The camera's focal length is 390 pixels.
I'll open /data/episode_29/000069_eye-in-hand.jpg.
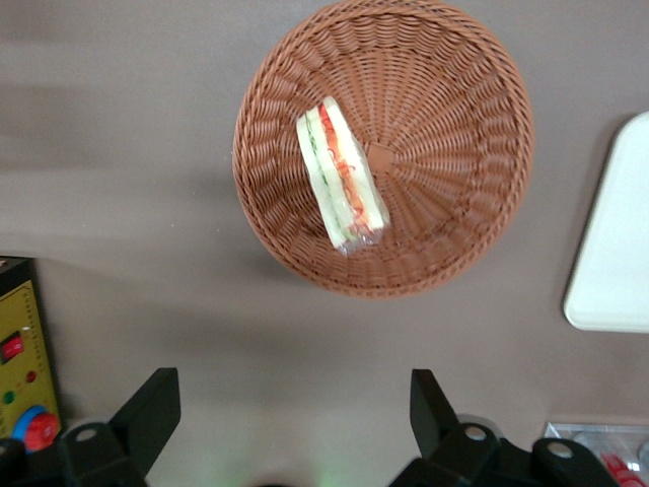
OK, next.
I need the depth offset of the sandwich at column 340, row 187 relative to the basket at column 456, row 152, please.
-8 cm
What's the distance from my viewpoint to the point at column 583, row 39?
40 cm
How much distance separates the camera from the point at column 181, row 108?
42 cm
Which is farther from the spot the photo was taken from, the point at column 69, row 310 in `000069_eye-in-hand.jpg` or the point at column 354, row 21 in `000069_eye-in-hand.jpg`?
The point at column 69, row 310 in `000069_eye-in-hand.jpg`
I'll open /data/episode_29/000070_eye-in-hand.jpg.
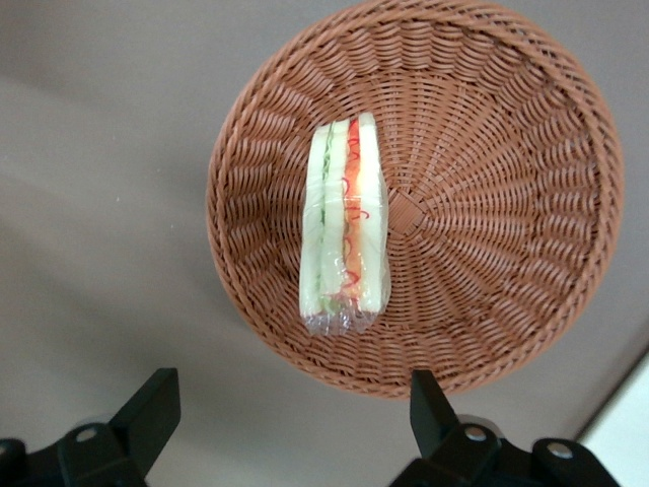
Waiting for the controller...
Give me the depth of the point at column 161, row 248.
36 cm
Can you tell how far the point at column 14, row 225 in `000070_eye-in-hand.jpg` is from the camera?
36 cm
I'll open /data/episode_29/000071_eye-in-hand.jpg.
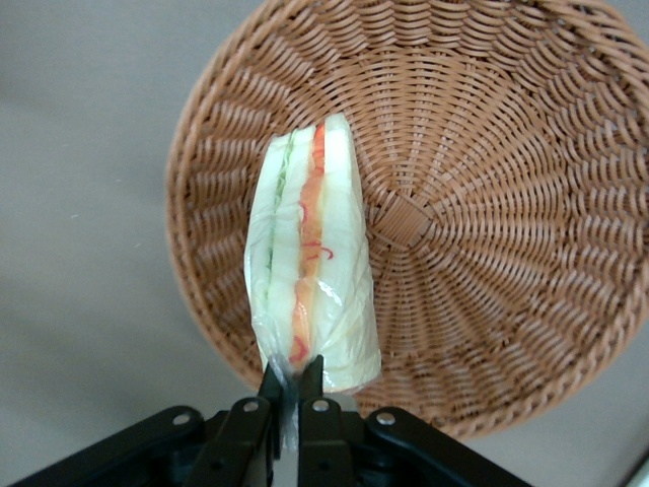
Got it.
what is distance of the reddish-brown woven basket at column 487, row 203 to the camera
26 cm
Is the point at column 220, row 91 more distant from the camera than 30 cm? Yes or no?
No
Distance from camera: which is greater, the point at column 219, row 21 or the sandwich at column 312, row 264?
The point at column 219, row 21
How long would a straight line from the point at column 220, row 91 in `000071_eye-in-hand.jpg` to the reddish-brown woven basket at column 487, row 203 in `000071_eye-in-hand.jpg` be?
18 cm
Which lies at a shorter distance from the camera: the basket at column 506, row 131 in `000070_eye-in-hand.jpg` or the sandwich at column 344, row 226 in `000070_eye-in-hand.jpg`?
The sandwich
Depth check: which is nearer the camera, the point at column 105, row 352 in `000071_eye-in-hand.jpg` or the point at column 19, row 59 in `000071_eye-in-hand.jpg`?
The point at column 19, row 59 in `000071_eye-in-hand.jpg`
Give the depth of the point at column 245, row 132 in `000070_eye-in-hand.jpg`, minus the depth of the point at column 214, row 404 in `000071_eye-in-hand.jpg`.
-6 cm
